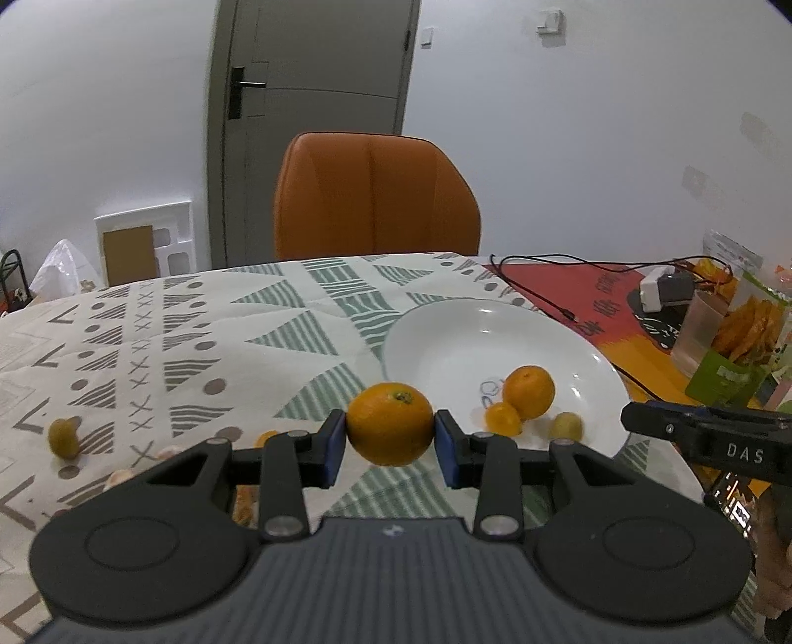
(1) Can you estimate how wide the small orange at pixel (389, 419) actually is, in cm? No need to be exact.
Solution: About 3 cm.
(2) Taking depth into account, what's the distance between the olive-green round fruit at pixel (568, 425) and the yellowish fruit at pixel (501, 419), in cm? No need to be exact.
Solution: About 5 cm.
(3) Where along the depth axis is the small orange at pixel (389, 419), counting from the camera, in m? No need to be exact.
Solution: About 0.14 m.
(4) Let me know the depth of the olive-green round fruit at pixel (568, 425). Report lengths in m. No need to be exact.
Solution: About 0.24 m.
